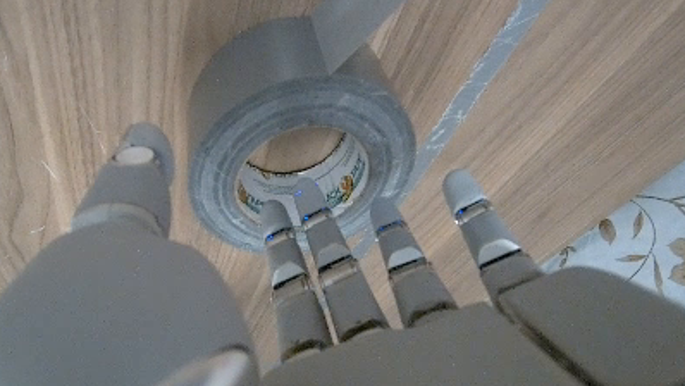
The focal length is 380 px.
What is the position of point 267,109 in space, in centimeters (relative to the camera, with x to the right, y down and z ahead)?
(-3.5, -3.5, 17.6)

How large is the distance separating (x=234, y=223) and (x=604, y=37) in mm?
250

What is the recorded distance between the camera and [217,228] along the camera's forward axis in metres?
0.221

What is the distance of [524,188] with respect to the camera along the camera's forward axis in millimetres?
373

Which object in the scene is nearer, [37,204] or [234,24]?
[234,24]

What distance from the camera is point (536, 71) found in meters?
0.277

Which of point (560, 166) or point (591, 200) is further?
point (591, 200)

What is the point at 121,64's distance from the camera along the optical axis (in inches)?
7.52

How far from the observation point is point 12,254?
0.846 ft

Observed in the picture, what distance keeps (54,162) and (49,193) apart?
0.028 meters

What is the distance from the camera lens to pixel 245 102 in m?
0.171

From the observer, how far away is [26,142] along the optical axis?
0.203 m

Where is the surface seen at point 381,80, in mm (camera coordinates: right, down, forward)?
(17, -50, 198)

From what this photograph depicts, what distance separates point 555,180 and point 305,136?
24.0 centimetres

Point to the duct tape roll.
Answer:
(300, 130)

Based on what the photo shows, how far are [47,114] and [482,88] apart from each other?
0.873 feet

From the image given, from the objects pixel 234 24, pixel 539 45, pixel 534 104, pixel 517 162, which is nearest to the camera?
pixel 234 24

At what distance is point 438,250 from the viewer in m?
0.417
